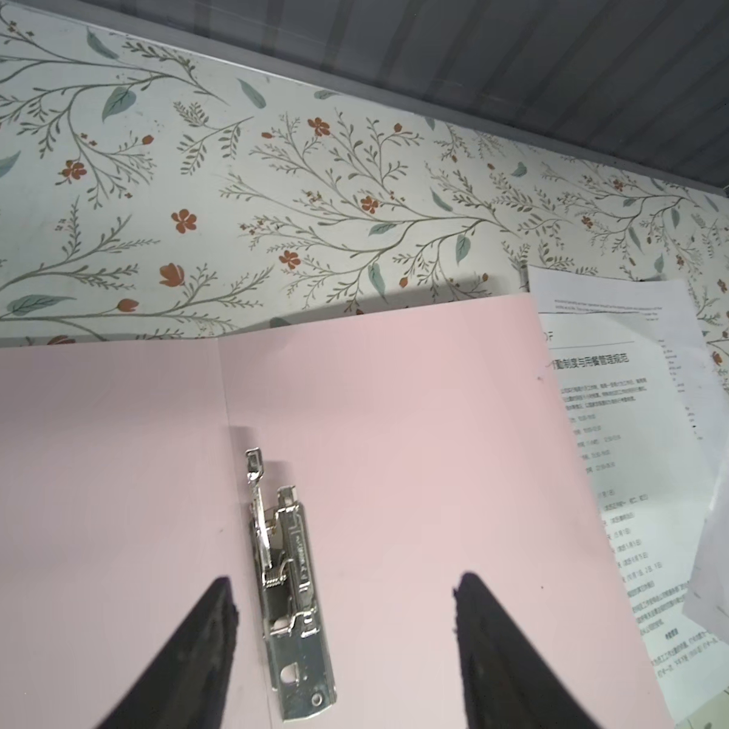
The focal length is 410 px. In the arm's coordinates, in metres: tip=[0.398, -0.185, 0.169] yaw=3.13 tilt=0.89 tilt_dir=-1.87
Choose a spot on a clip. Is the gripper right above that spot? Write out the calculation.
Clip: at (291, 593)
Where the gripper would land: (248, 566)
Error right in the image ≈ 0.023 m
Error up in the image ≈ -0.013 m
Image right, in the arm's axes = (cos(yaw), sin(yaw)) = (cos(3.13), sin(3.13)) = (-1.000, 0.012)
Image up, in the arm's axes = (-sin(yaw), cos(yaw)) = (-0.012, -1.000)
Move = error right · image right + error up · image up = 0.023 · (-1.000, 0.012) + (-0.013) · (-0.012, -1.000) = (-0.023, 0.013) m
Goal = tip + move = (0.398, -0.185) + (-0.023, 0.013) = (0.375, -0.172) m
Length of the move = √((-0.023)² + 0.013²) = 0.026 m
Lined up (within 0.02 m)? 0.026 ≥ 0.02, so no
